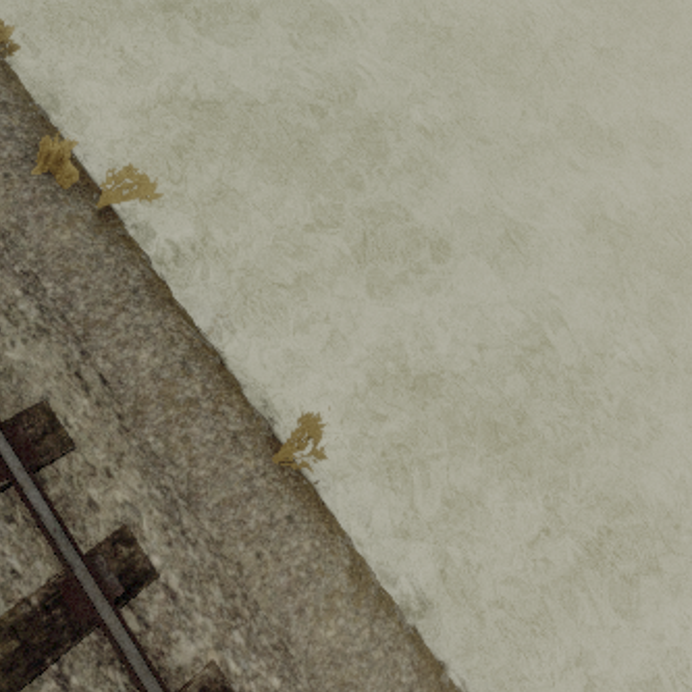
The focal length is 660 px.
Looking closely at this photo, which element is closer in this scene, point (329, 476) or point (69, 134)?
point (329, 476)

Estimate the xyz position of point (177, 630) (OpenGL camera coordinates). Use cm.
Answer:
(-143, -241, -655)

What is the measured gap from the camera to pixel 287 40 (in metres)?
11.2

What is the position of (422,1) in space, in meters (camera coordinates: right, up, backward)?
(1.58, 7.17, -12.74)

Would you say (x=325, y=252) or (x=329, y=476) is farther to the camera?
(x=325, y=252)

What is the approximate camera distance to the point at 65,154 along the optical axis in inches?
309

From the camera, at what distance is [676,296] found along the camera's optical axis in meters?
11.6

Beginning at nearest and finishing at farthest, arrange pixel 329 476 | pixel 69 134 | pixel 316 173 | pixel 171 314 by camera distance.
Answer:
pixel 171 314 < pixel 329 476 < pixel 69 134 < pixel 316 173

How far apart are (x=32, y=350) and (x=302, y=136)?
5.46 meters

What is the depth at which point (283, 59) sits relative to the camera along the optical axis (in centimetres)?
1106

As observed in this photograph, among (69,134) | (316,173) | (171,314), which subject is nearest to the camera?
(171,314)

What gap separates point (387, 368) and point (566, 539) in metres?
3.31

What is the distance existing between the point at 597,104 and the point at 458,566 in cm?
967

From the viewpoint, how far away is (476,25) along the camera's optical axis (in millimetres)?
12932

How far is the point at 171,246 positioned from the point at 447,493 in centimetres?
492

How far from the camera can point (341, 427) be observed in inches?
355

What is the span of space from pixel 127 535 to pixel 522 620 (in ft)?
16.3

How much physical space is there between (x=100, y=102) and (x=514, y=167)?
275 inches

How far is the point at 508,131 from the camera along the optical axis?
11994 millimetres

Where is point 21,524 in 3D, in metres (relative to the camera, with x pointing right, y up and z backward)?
(-2.79, -1.48, -6.50)

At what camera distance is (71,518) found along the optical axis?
21.7 feet

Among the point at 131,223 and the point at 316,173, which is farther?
the point at 316,173

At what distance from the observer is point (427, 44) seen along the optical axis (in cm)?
1226
